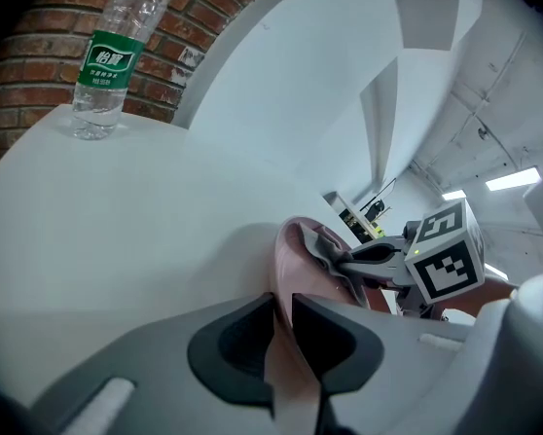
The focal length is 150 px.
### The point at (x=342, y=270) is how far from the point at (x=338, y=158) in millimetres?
1188 millimetres

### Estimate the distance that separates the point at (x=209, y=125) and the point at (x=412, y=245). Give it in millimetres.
407 millimetres

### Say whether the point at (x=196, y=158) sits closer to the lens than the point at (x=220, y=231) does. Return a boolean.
False

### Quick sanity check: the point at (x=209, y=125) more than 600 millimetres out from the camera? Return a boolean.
False

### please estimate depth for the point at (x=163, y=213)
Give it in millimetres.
119 millimetres

